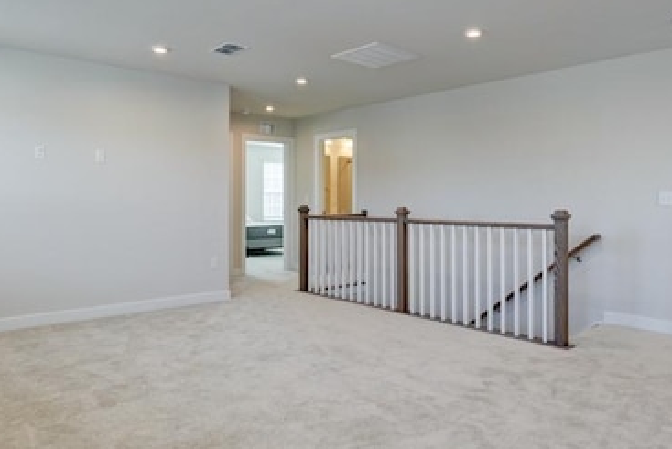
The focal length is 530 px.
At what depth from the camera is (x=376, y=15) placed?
3793mm

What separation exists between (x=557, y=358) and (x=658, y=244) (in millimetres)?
1677

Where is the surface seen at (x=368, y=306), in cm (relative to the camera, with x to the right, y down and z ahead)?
(36, 87, 570)

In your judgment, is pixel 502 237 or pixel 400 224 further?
pixel 400 224

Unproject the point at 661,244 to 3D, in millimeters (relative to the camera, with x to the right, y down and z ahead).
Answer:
(2862, 173, 4577)

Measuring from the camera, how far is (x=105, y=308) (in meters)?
5.34

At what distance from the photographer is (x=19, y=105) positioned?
4.82 m

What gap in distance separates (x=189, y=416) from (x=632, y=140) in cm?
435

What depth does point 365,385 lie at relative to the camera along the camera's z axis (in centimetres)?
331

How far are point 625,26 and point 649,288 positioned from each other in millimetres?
2267

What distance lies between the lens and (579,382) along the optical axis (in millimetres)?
3317

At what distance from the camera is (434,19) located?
3860 mm

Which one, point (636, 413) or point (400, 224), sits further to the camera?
point (400, 224)

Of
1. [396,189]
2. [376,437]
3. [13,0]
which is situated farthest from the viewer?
[396,189]

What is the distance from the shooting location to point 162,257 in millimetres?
5716

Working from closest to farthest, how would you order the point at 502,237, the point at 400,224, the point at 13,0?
the point at 13,0 < the point at 502,237 < the point at 400,224

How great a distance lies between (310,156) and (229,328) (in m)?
4.14

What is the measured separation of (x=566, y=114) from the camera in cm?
523

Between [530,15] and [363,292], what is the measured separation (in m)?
3.41

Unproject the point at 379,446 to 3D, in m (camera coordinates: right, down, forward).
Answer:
(0.21, 1.03, 2.52)

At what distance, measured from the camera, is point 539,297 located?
5.48 m

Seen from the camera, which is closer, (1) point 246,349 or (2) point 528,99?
(1) point 246,349

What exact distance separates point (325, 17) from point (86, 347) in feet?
10.1
